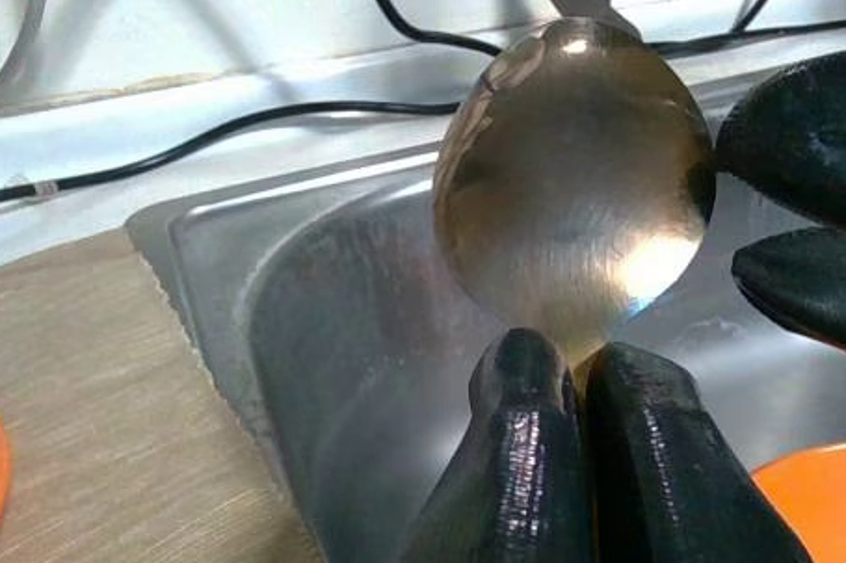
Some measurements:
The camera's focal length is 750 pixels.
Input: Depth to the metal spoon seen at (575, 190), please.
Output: about 11.5 cm
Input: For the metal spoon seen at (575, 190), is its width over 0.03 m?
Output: yes
